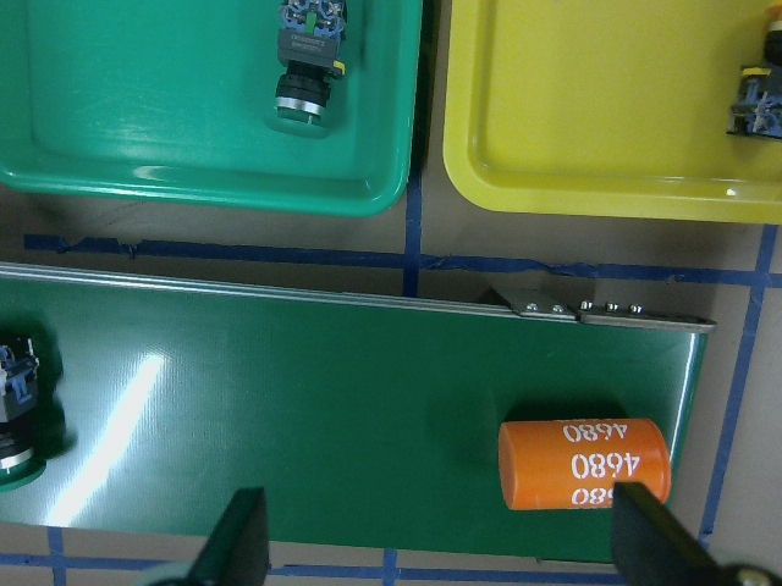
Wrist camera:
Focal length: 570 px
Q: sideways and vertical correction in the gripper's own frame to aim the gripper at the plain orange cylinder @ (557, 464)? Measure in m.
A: right 0.069 m, down 0.040 m
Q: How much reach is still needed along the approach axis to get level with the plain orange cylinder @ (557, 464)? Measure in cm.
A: 11.6 cm
